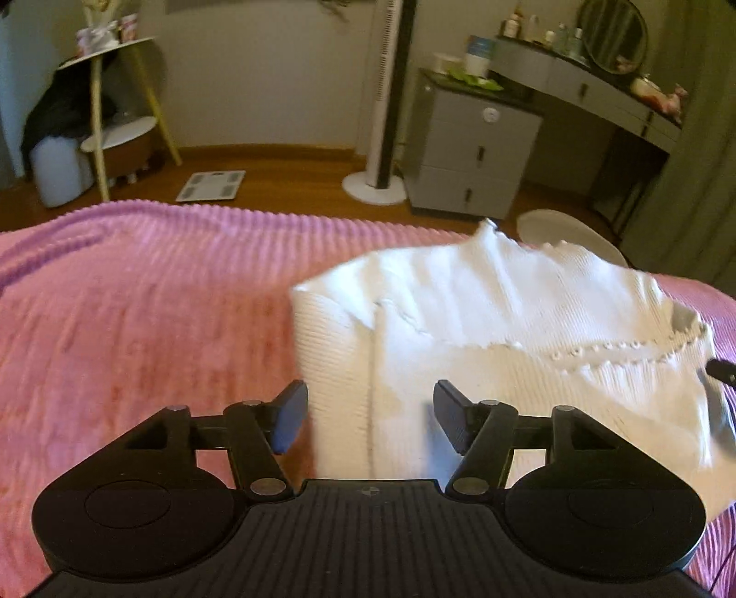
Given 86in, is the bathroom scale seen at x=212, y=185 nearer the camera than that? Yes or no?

yes

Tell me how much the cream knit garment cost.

I can't tell its price from the photo.

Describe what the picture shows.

A black gripper is in front of a cream ribbed knit garment lying on a pink ribbed blanket, with a grey drawer unit, a dressing table with a round mirror and a tall white column-shaped appliance in the room behind.

